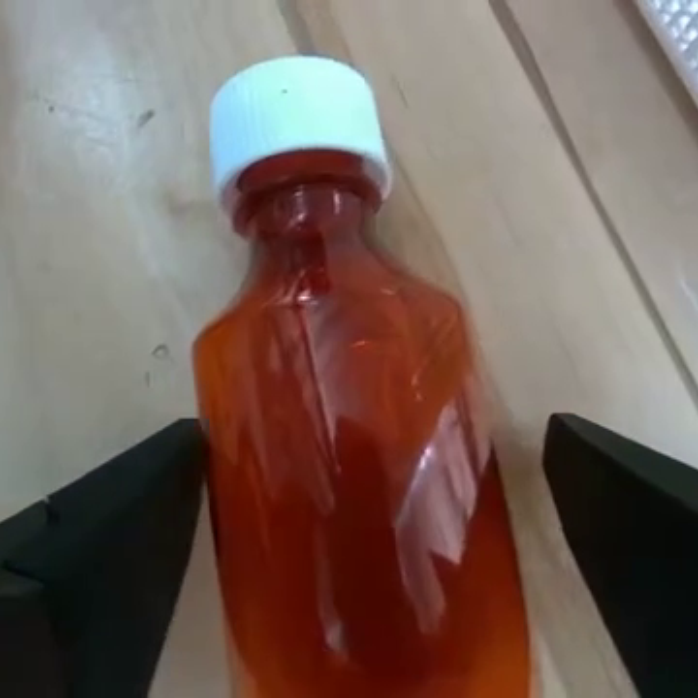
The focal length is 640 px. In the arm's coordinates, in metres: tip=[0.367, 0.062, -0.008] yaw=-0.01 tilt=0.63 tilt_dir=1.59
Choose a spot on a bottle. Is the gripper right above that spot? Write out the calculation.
Bottle: at (365, 543)
Where the gripper would land: (393, 454)
Gap right in the picture ≈ -0.005 m
Gap up in the picture ≈ -0.014 m
Picture right, in the arm's axes = (cos(yaw), sin(yaw)) = (cos(-0.01), sin(-0.01)) = (1.000, -0.010)
Picture up, in the arm's axes = (-sin(yaw), cos(yaw)) = (0.010, 1.000)
Move = gap right · picture right + gap up · picture up = -0.005 · (1.000, -0.010) + (-0.014) · (0.010, 1.000) = (-0.005, -0.014) m
Goal = tip + move = (0.367, 0.062) + (-0.005, -0.014) = (0.362, 0.048) m
Distance to move = √((-0.005)² + (-0.014)²) = 0.015 m
Lined up (within 0.02 m)? 0.015 < 0.02, so yes
